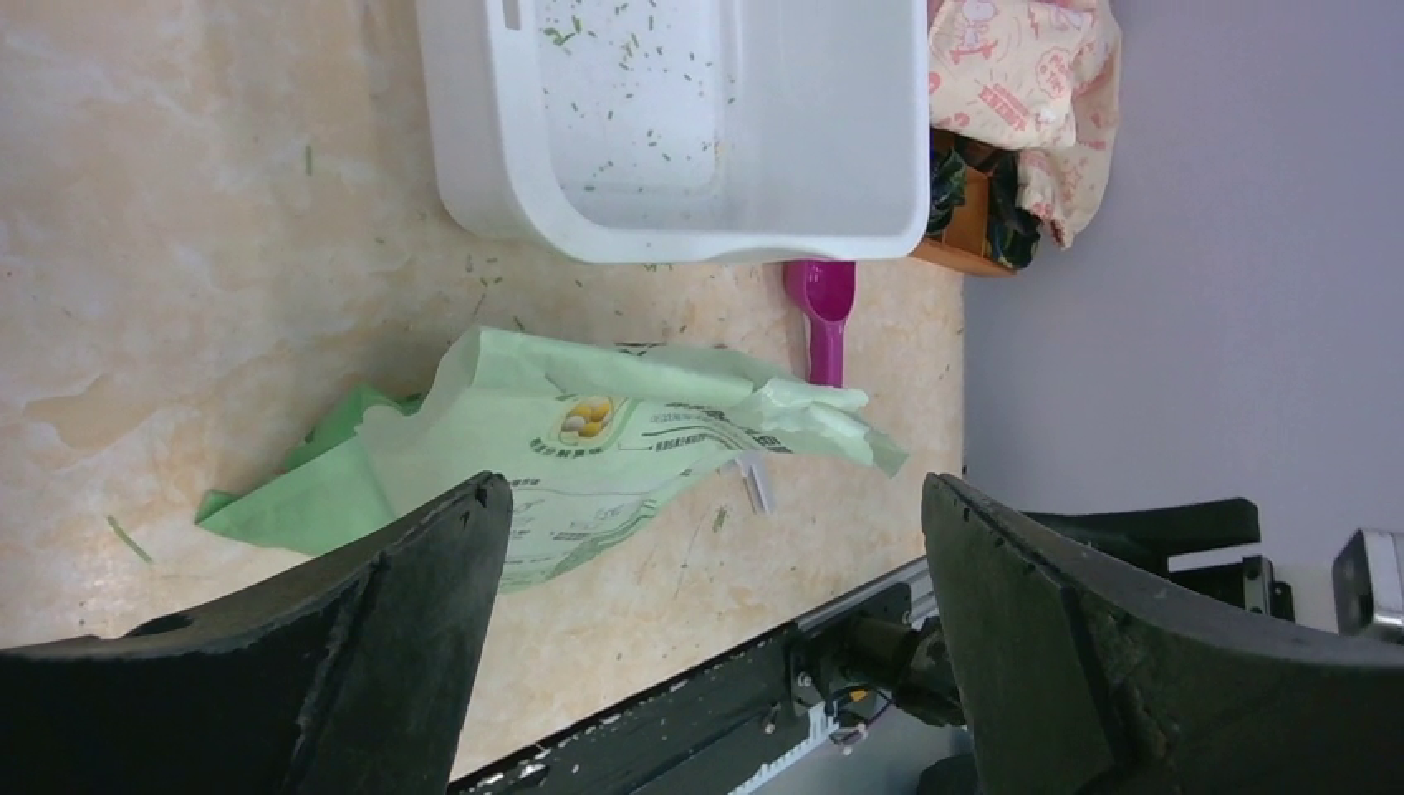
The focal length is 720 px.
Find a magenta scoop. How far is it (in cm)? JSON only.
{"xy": [822, 282], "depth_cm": 61.2}
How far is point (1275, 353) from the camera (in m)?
0.695
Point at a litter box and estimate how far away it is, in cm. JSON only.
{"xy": [664, 131], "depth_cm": 50.7}
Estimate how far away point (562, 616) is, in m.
0.480
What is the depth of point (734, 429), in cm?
34.3
